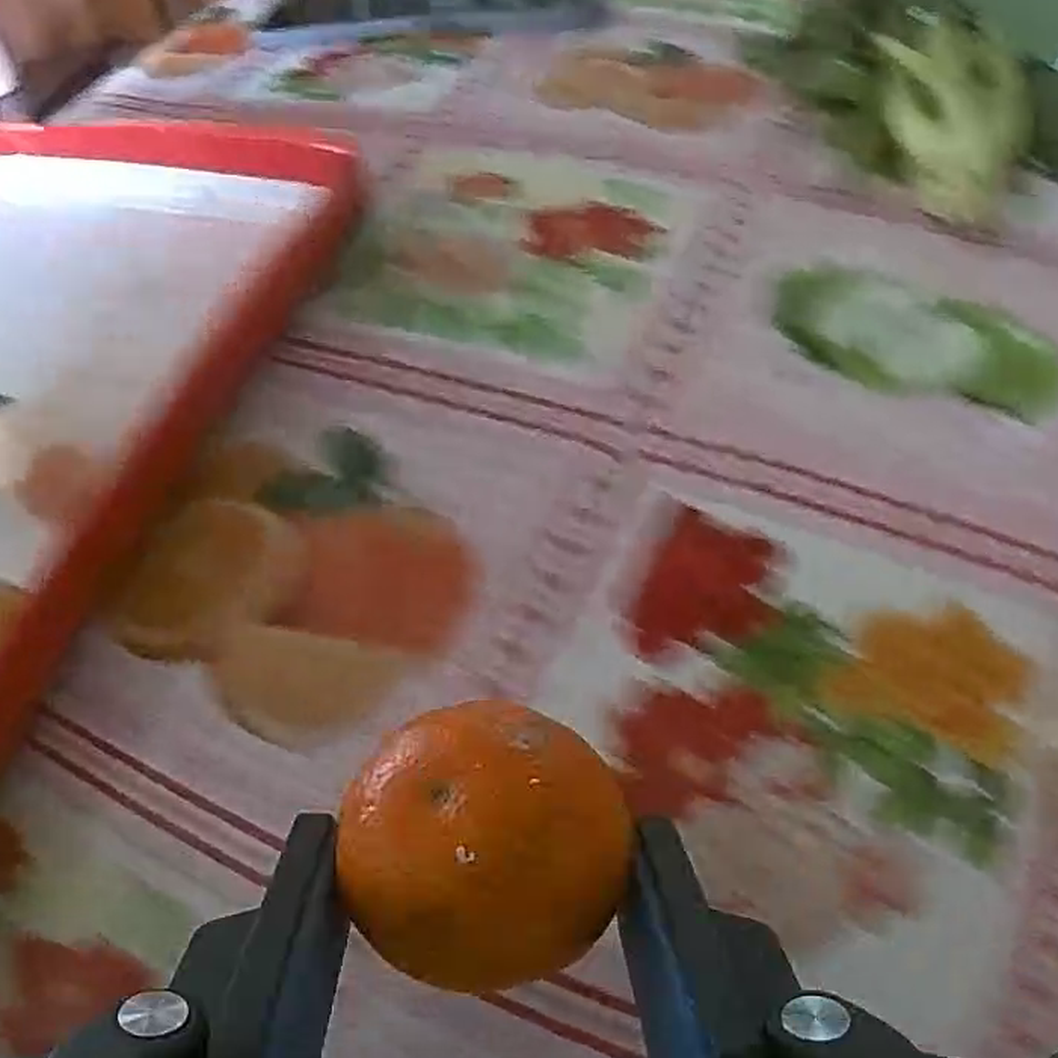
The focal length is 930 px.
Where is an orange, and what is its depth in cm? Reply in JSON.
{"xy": [482, 832], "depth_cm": 10.1}
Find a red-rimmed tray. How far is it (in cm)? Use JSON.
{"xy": [113, 273], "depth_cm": 28.0}
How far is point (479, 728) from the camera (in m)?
0.109
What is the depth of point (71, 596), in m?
0.193
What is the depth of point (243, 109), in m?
0.346
